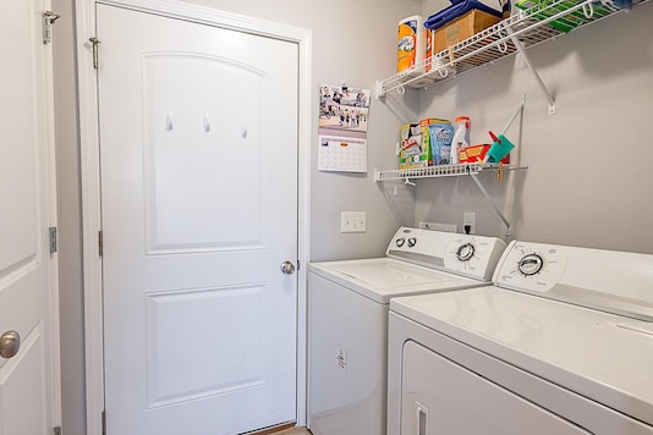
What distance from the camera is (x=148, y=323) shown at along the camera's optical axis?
1.57 meters

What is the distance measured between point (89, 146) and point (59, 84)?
0.27 m

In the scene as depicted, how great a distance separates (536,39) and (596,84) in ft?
1.03

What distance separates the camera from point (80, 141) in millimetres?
1404

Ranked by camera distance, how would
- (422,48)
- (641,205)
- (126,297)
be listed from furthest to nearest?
(422,48), (126,297), (641,205)

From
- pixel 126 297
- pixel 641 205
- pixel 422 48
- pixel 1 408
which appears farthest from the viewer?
pixel 422 48

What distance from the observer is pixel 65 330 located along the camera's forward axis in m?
1.40

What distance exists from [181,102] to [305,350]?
1.47 m

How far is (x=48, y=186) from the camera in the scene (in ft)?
4.13

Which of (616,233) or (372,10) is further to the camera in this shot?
(372,10)

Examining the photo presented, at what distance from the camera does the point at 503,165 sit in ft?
5.15

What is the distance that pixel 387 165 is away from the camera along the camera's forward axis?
7.04ft

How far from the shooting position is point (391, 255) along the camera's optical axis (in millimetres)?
2094

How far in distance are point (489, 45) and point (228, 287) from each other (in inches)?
64.9

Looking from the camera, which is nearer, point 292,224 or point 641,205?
point 641,205

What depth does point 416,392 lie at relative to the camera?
1.11 m

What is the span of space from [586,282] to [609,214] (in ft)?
1.12

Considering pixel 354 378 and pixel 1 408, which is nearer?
pixel 1 408

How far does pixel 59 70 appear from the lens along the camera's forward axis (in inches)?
53.7

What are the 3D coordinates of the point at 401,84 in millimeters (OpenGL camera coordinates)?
(420, 753, -1975)

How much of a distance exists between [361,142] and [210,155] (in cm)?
88

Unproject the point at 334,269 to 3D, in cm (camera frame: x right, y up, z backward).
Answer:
(3, -27, -174)

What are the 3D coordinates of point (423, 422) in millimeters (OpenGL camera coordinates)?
(300, -642, -1080)
